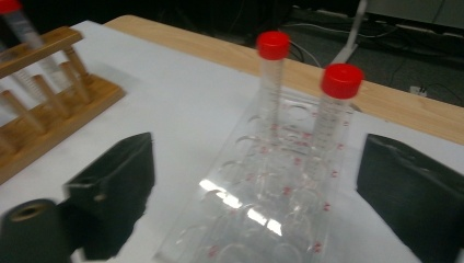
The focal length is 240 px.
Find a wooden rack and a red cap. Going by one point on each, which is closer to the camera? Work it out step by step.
Wooden rack: at (47, 123), depth ≈ 27.8 cm
Red cap: at (273, 39), depth ≈ 15.7 cm
Depths: 15.7 < 27.8
Answer: red cap
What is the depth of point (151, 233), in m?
0.201
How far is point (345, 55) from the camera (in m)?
1.438
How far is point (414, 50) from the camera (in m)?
1.487
